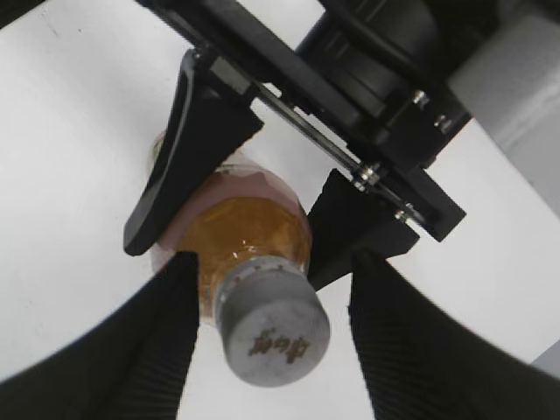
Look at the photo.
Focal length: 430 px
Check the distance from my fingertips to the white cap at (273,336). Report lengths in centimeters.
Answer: 1.4 cm.
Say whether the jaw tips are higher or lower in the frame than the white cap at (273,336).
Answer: Higher.
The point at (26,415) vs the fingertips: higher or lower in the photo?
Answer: Lower.
